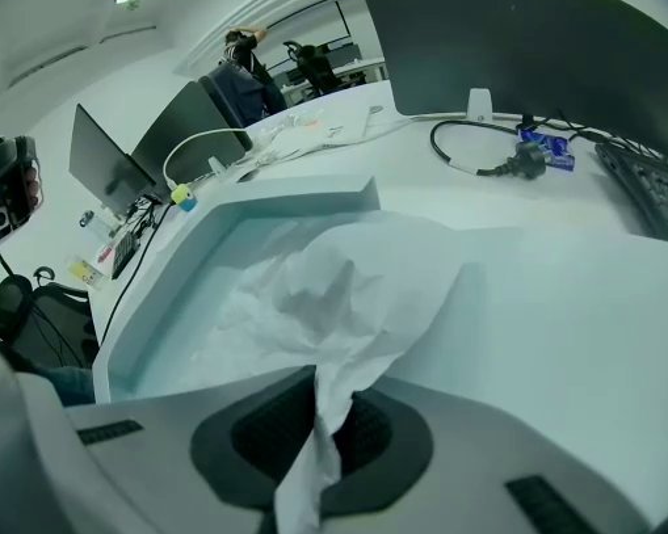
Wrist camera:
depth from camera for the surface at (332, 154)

Close to 0.322 metres.

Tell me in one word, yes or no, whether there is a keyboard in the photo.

Yes

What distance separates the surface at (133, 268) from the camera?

Somewhere near 0.398 metres.

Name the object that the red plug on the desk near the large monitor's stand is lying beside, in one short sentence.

The plug is actually black, and it is lying beside a small blue packet.

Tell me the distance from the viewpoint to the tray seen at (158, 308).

The depth is 0.186 metres.

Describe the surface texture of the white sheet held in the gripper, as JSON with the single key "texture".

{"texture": "crumpled"}

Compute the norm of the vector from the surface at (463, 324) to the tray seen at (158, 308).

roughly 0.307 metres

